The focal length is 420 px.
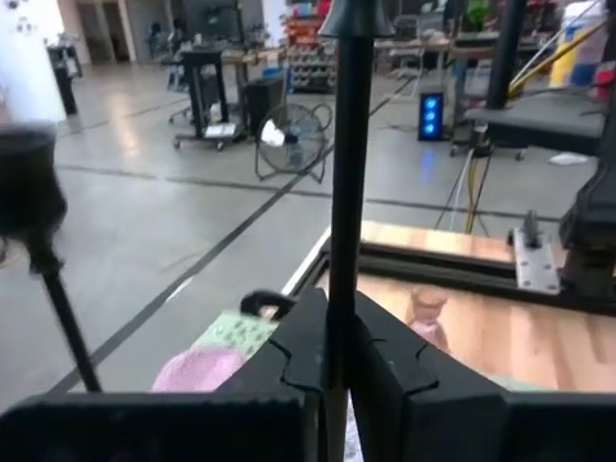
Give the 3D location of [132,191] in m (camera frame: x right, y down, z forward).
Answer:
(-1.410, -0.315, 3.302)

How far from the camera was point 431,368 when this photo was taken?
0.07 metres

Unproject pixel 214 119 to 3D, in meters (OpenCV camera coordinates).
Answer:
(-0.925, -1.101, 4.105)

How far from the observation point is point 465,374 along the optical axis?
0.06 meters

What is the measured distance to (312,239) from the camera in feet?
8.27

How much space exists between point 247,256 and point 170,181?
143.1 centimetres

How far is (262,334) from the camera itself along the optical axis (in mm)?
332

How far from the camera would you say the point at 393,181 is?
10.746 feet

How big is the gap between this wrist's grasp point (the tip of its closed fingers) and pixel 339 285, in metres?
0.02

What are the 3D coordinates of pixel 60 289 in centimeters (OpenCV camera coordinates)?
(-8.5, 2.0, 14.0)

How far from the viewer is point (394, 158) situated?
373.5cm

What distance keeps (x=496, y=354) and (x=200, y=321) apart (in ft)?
5.25

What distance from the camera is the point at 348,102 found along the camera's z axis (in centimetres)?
7.3

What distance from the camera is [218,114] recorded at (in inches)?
161.59

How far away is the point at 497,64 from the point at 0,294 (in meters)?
2.47

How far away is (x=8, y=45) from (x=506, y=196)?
5168mm

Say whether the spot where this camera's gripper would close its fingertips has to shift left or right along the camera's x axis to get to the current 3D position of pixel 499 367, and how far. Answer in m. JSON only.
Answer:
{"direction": "right", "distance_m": 0.212}

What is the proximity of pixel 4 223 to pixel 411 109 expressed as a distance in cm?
526.8

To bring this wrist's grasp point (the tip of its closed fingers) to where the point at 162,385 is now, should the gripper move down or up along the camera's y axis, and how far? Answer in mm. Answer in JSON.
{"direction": "down", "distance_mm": 70}

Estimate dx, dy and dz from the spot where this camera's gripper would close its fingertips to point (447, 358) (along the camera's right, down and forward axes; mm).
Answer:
(16, 1, -41)

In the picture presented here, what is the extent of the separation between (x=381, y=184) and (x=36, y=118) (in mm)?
4201

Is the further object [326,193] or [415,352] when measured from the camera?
[326,193]

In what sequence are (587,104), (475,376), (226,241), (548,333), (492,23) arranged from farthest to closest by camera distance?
(492,23) > (226,241) > (587,104) > (548,333) > (475,376)

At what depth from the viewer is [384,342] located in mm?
76

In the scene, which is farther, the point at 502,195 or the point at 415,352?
the point at 502,195

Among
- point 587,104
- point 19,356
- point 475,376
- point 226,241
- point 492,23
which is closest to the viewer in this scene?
point 475,376

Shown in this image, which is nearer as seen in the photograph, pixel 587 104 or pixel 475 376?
pixel 475 376
